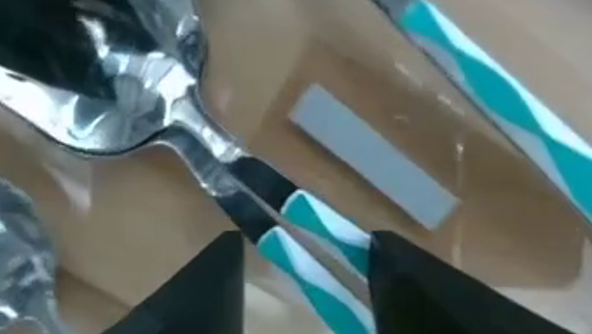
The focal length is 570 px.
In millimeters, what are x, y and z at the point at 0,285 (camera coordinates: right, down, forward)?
(-60, 24, 112)

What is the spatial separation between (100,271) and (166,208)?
0.075ft

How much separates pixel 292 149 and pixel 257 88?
14 mm

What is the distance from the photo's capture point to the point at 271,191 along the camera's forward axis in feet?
0.374

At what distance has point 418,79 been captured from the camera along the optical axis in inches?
4.42

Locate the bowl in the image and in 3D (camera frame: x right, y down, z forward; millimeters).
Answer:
(42, 20), at (-46, -27, 101)

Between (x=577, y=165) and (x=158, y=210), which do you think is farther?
(x=158, y=210)

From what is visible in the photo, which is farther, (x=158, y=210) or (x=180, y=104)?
(x=158, y=210)

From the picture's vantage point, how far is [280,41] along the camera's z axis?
11.1 centimetres

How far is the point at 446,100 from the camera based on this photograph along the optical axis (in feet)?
0.370

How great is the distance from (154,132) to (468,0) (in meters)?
0.068

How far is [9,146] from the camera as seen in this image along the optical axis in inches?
5.04

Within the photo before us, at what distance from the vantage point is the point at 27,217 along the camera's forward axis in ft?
0.390

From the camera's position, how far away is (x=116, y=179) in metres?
0.128

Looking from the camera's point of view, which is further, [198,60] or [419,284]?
[198,60]

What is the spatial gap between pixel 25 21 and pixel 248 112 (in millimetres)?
45

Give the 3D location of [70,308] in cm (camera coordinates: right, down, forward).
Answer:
(-5.5, 3.4, 13.4)

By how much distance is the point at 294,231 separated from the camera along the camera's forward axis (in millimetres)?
115
